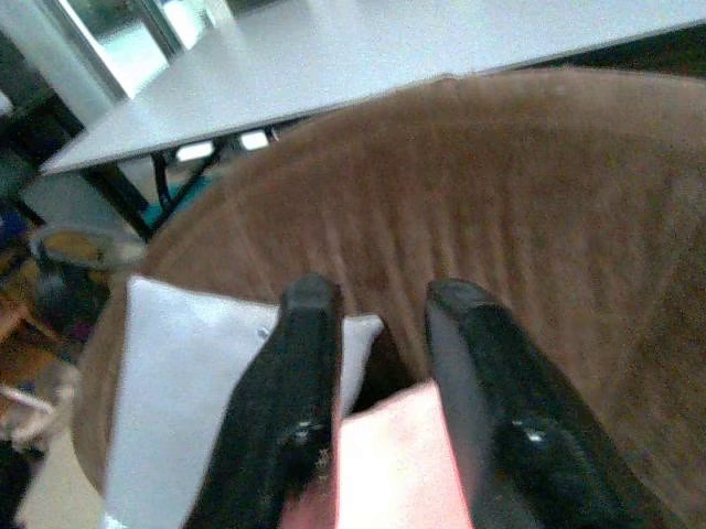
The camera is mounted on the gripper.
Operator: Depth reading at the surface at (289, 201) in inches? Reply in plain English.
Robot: The z-distance from the camera to the surface at (289, 201) is 19.5 inches.
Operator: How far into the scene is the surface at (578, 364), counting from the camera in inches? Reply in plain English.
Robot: Along the camera's viewing axis, the surface at (578, 364) is 15.9 inches out.
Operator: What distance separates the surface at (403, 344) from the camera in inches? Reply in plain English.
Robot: The depth at the surface at (403, 344) is 19.2 inches.
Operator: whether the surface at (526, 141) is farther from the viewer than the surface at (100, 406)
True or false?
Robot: False
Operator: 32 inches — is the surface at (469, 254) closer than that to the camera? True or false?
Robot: True
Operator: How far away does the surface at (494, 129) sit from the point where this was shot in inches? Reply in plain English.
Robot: The estimated depth of the surface at (494, 129) from the camera is 15.6 inches.
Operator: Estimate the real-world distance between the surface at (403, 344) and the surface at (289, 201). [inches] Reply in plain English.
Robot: Measured in 3D, the distance from the surface at (403, 344) to the surface at (289, 201) is 7.9 inches.
